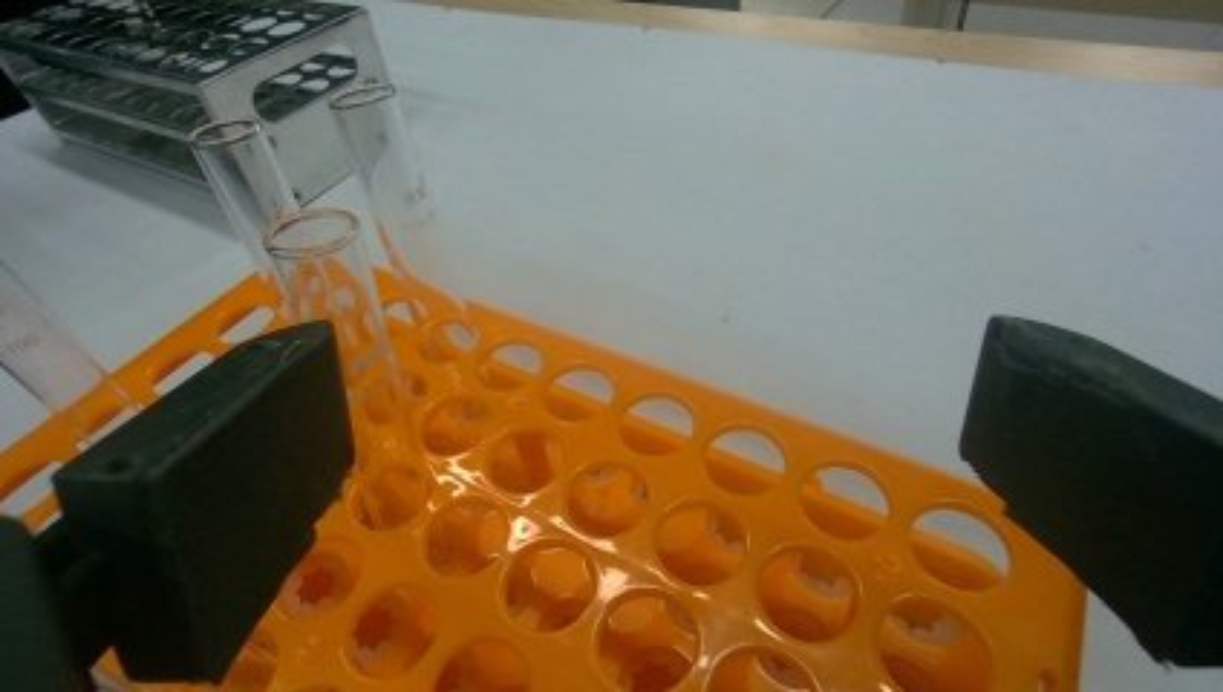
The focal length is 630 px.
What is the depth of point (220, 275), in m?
0.302
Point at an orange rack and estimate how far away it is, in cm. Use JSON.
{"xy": [636, 537], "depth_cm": 13.0}
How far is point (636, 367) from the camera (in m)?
0.163
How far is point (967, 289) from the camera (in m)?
0.234
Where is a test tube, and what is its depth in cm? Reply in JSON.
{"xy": [367, 113], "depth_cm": 13.6}
